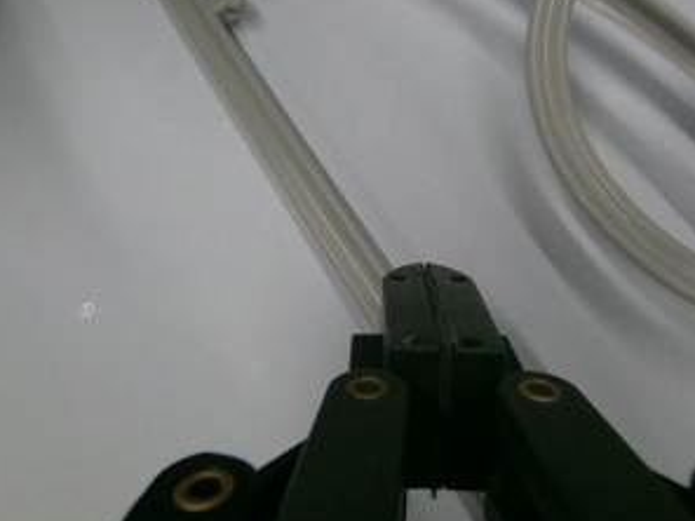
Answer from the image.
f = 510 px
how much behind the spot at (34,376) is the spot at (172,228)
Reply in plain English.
The depth of the spot at (172,228) minus the depth of the spot at (34,376) comes out to 2.5 centimetres.
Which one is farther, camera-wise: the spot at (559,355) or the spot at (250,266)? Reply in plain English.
Measured from the camera, the farther of the spot at (559,355) and the spot at (250,266) is the spot at (250,266).
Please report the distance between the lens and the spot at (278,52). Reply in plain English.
From the viewpoint of this photo, the spot at (278,52) is 18.4 centimetres away.
